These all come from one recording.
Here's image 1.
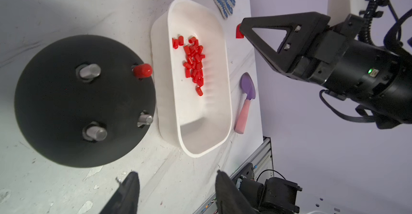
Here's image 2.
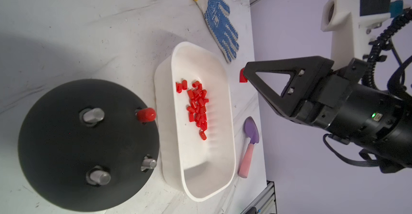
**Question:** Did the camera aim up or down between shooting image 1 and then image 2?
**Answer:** Up.

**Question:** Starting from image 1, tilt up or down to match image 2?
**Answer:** Up.

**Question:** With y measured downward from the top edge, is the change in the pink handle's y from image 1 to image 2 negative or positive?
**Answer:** Positive.

